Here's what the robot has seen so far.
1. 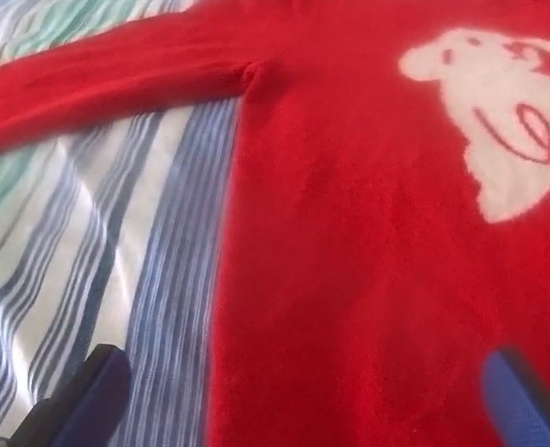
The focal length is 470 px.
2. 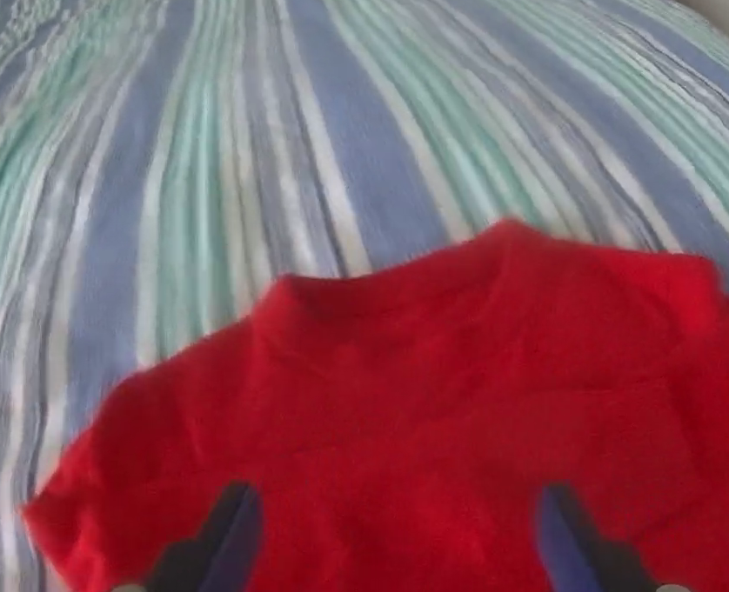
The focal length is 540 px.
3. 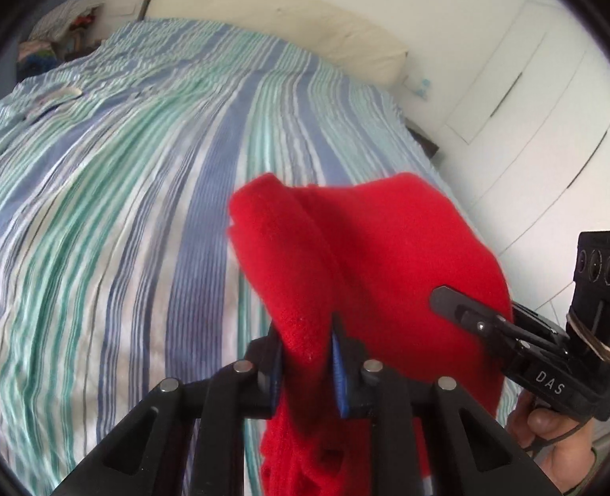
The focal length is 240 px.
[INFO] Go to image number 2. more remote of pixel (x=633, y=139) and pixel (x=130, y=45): Pixel (x=130, y=45)
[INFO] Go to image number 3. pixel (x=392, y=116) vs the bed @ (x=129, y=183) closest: The bed @ (x=129, y=183)
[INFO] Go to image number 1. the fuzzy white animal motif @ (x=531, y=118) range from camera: 24.4 centimetres
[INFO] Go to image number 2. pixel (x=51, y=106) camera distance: 55.5 centimetres
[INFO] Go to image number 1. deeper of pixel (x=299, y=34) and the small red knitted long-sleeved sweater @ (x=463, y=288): Pixel (x=299, y=34)
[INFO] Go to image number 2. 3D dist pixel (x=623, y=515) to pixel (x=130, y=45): 79.4 centimetres
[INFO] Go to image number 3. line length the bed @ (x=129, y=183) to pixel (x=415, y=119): 194.3 centimetres
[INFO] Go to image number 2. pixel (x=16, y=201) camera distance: 41.9 centimetres
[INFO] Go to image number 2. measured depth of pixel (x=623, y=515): 20.7 centimetres
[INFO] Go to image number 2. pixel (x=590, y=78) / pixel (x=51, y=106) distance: 60.6 centimetres
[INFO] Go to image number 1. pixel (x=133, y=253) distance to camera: 19.5 centimetres
